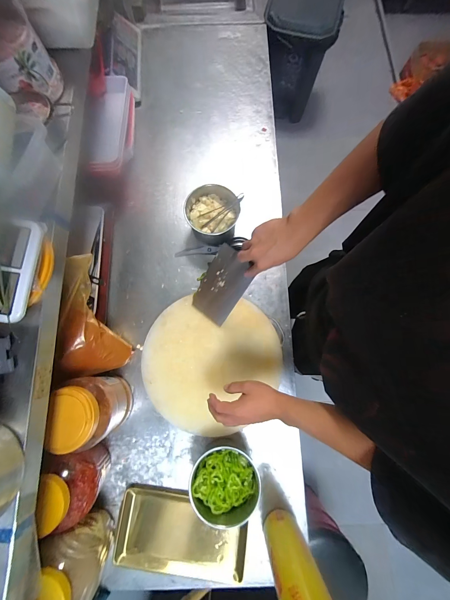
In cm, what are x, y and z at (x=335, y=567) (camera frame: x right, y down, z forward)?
(38.1, 92.4, 85.2)

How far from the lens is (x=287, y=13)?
1.103m

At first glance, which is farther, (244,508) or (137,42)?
(137,42)

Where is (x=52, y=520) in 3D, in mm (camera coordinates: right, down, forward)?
(-326, 416, 466)

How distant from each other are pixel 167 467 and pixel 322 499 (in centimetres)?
111.5

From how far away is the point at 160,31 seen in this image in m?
0.830

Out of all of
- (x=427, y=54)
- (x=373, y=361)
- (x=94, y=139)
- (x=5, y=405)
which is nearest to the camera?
(x=373, y=361)

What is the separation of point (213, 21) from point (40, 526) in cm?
144.8

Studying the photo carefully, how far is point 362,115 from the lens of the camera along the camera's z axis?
68.92 inches

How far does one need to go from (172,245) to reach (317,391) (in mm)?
605

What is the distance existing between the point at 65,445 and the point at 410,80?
259.4cm

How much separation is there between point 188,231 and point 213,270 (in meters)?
0.231

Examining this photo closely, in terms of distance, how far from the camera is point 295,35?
1.155 metres

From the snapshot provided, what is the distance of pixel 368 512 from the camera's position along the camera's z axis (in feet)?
4.270

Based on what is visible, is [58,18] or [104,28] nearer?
[58,18]

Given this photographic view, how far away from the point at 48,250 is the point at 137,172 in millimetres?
452

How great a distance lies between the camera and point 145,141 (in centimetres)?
78.3

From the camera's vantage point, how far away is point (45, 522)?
1.500ft

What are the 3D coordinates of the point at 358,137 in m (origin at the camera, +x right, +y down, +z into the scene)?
(0.966, -1.182, 1.791)

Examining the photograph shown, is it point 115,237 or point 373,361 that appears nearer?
point 373,361

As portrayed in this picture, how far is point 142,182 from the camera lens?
766 millimetres

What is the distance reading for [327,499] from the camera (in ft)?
4.321

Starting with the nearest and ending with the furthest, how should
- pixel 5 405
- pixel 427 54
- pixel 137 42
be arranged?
pixel 5 405, pixel 137 42, pixel 427 54
